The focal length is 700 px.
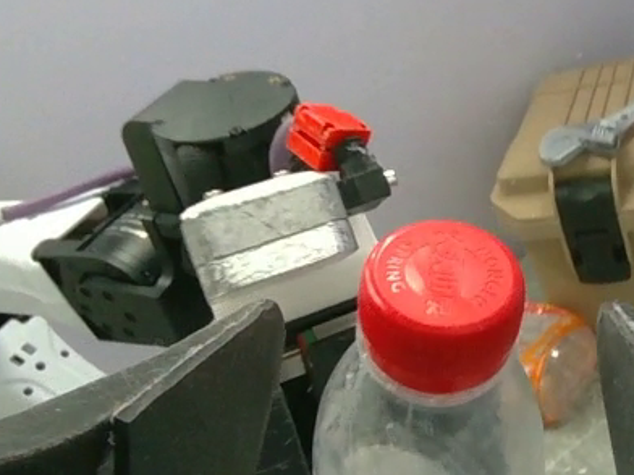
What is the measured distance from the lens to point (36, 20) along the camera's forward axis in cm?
67.5

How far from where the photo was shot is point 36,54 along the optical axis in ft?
2.248

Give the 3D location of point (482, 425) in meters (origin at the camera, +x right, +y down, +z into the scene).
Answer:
(0.033, 0.038, 0.138)

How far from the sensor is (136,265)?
13.10 inches

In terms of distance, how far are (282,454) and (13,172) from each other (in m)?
0.575

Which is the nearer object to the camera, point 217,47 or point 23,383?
point 23,383

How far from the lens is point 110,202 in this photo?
15.18 inches

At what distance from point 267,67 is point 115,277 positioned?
1.416 feet

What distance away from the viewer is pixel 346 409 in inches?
6.00

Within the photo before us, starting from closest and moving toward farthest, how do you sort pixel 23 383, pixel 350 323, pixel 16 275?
pixel 350 323
pixel 16 275
pixel 23 383

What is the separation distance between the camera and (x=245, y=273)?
201 millimetres

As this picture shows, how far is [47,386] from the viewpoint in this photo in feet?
1.728

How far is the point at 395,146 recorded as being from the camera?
784mm

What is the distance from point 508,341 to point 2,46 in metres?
0.656

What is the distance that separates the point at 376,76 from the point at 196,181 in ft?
1.670

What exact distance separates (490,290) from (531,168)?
20.12 inches

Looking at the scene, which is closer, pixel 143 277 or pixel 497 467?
pixel 497 467

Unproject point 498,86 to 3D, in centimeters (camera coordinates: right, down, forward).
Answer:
(20.9, -17.4, 78.3)

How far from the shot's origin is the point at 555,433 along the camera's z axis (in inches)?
24.47

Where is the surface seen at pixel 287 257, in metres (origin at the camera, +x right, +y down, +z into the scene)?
(-0.007, 0.005, 0.199)

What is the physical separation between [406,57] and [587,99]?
0.201 m

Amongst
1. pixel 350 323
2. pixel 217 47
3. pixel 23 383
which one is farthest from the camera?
pixel 217 47

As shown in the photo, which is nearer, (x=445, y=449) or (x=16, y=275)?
(x=445, y=449)
